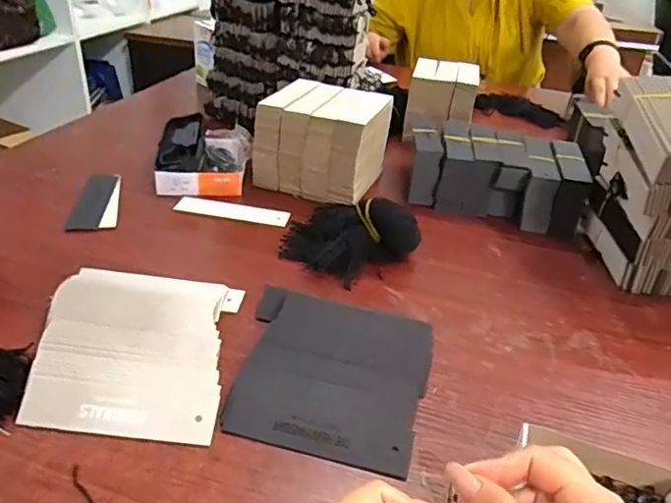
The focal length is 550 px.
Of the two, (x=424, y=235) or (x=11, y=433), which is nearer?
(x=11, y=433)

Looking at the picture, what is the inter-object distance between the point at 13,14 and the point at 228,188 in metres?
1.398

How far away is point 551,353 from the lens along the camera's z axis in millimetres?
462

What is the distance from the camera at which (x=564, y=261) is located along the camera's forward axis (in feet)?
1.961

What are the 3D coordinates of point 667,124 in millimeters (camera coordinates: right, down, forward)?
(296, -114, 481)

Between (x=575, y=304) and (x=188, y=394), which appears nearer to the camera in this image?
(x=188, y=394)

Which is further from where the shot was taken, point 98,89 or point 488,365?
point 98,89

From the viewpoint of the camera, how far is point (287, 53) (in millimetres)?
781

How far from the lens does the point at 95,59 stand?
2.256 meters

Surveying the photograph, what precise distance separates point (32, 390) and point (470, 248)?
0.425 m

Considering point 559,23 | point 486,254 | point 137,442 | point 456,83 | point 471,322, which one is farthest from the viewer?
point 559,23

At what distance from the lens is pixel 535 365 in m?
0.446

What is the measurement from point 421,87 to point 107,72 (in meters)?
1.916

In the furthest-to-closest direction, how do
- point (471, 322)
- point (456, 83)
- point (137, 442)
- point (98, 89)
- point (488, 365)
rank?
1. point (98, 89)
2. point (456, 83)
3. point (471, 322)
4. point (488, 365)
5. point (137, 442)

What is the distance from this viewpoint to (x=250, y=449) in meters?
0.362

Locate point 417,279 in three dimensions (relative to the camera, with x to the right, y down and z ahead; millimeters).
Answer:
(80, 27, 538)

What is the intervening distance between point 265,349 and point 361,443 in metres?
0.100

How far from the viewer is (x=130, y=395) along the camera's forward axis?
0.374 metres

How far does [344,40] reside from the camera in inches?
29.93

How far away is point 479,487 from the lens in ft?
0.840

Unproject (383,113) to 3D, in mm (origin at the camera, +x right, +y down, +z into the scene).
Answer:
(61, -174, 692)

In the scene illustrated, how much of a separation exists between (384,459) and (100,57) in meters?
2.350

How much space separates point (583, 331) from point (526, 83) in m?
1.102
